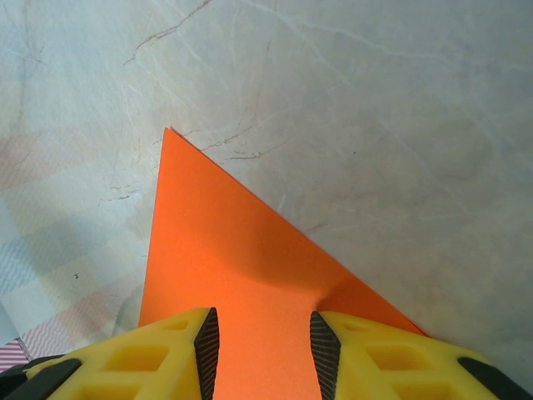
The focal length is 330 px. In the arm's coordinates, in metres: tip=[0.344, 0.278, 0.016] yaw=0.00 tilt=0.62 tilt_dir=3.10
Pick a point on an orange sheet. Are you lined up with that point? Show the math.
Orange sheet: at (225, 253)
Where the gripper would land if lowered vertically: (282, 308)
Error right in the picture ≈ -0.022 m
Error up in the picture ≈ 0.012 m
Picture right, in the arm's axes = (cos(yaw), sin(yaw)) = (cos(0.00), sin(0.00)) = (1.000, 0.000)
Picture up, in the arm's axes = (-sin(yaw), cos(yaw)) = (0.000, 1.000)
Move = error right * picture right + error up * picture up = -0.022 * (1.000, 0.000) + 0.012 * (0.000, 1.000) = (-0.022, 0.012) m
Target = tip + move = (0.344, 0.278) + (-0.022, 0.012) = (0.322, 0.290) m
Distance to move = sqrt((-0.022)^2 + 0.012^2) = 0.025 m
Lined up (within 0.02 m)? 0.025 >= 0.02, so no
